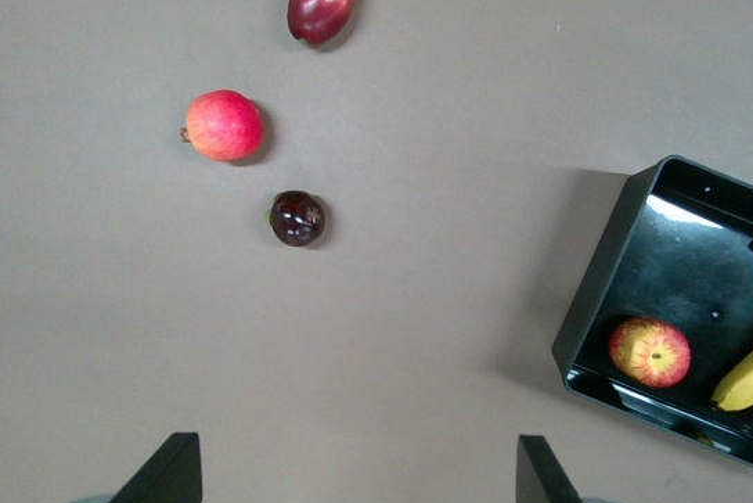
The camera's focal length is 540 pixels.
Input: Would the hand remain short of the small dark fruit @ column 296, row 218 following a 30 centimetres forward move along its axis? Yes or no?
Output: yes
Input: Lateral shift needed to align the end effector with the small dark fruit @ column 296, row 218?
Output: left: 9.1 centimetres
